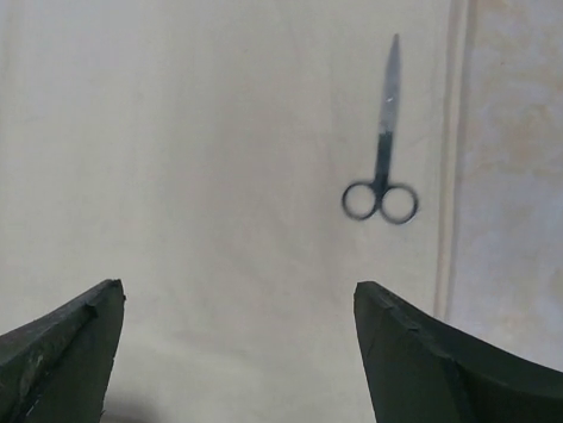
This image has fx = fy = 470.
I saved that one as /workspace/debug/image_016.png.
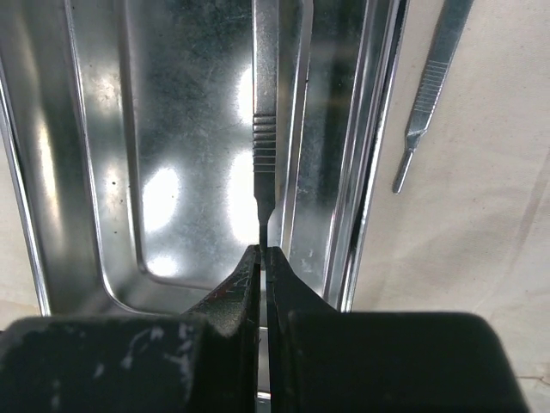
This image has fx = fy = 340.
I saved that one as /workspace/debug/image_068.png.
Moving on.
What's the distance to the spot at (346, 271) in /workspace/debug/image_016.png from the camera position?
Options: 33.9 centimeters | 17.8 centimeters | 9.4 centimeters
33.9 centimeters

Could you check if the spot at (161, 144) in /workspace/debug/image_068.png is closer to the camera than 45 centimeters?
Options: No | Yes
Yes

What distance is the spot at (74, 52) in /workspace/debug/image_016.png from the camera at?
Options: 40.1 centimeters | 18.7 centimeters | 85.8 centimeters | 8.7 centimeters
40.1 centimeters

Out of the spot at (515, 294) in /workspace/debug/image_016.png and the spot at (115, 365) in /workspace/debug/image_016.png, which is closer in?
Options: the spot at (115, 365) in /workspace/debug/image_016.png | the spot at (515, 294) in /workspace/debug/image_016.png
the spot at (515, 294) in /workspace/debug/image_016.png

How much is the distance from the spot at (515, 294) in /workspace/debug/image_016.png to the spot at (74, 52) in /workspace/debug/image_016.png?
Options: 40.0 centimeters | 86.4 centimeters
40.0 centimeters

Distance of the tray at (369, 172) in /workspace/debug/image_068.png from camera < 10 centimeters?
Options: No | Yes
No

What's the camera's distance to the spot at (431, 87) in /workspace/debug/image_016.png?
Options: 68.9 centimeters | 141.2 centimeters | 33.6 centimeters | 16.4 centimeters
33.6 centimeters

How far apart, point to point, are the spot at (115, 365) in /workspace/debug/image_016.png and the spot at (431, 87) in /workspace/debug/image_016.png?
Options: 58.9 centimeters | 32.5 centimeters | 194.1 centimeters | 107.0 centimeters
32.5 centimeters

